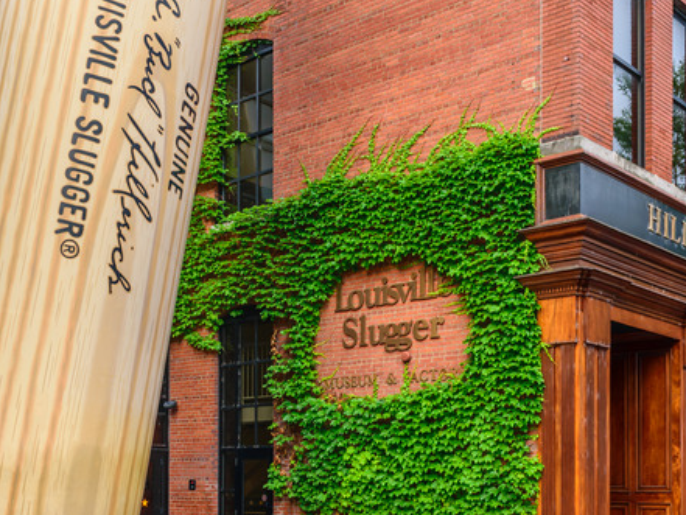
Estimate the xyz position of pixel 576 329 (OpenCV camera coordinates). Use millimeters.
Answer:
(2838, 871, 13852)

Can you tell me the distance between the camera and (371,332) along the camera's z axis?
53.4ft

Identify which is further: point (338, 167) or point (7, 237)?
point (338, 167)

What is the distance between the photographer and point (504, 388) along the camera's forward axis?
14.4m

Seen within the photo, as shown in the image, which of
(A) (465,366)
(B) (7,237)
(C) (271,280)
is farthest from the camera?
(C) (271,280)

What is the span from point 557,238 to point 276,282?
5.32m

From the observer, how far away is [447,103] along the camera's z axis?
15761mm

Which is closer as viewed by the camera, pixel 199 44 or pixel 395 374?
pixel 199 44

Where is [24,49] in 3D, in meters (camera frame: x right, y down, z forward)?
(-3.14, -2.06, 11.41)

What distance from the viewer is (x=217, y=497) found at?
1873 centimetres

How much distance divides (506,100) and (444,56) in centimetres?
137

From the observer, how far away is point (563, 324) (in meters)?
14.0

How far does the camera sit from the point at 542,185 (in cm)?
1438

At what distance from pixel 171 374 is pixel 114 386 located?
9047 millimetres

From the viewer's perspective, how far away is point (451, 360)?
1515 centimetres

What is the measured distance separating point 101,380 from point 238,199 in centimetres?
869

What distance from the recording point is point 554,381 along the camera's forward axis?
13964 mm

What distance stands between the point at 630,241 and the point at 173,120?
6.28 metres

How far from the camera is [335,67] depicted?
17.6 meters

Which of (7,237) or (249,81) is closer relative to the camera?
(7,237)

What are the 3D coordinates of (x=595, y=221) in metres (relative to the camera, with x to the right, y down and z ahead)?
(3.07, -0.44, 13.87)

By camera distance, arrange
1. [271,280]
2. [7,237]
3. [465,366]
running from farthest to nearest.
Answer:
1. [271,280]
2. [465,366]
3. [7,237]

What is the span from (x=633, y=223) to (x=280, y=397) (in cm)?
597
